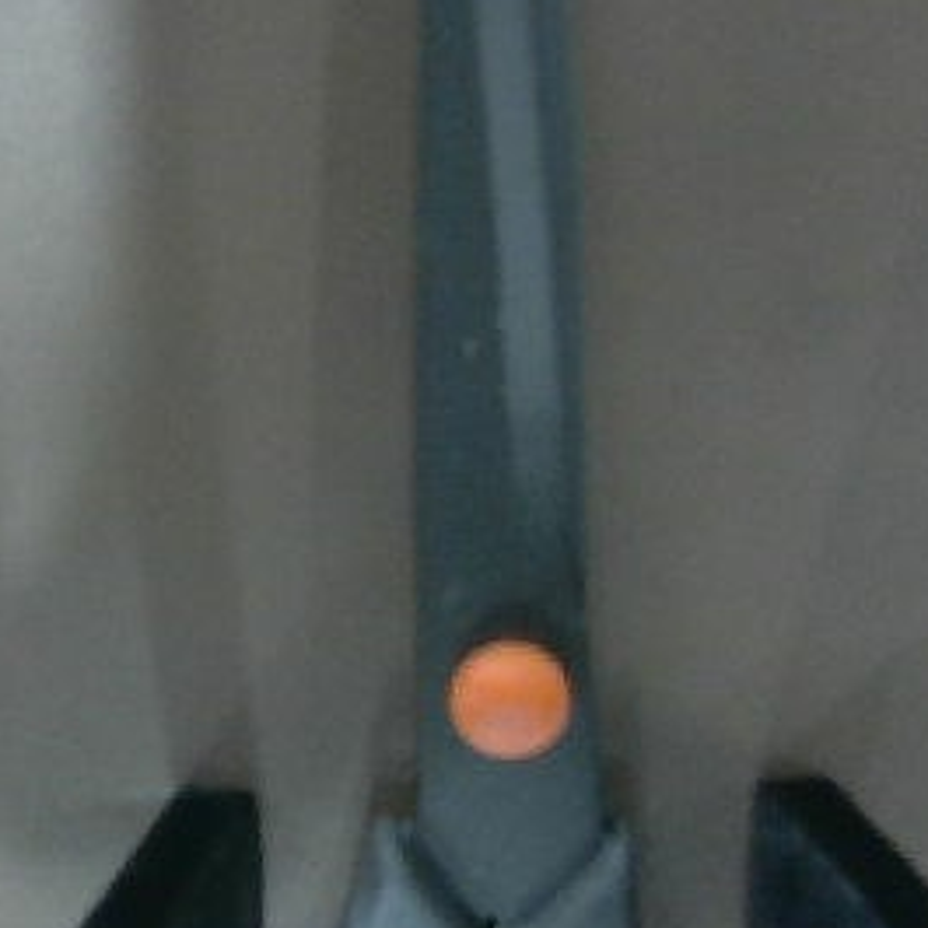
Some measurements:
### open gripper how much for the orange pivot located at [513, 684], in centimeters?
1.0 cm

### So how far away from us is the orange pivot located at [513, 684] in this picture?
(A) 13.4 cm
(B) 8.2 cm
(A) 13.4 cm

